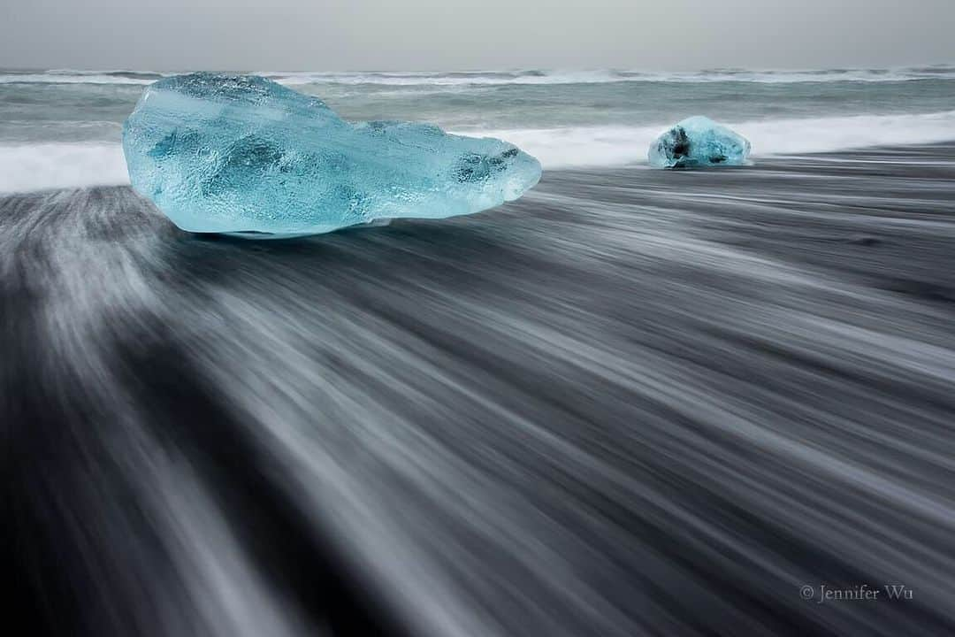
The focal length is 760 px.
Input: wondering how long the ice chunk near [301, 161] is
Give it in m.
Output: 1.06
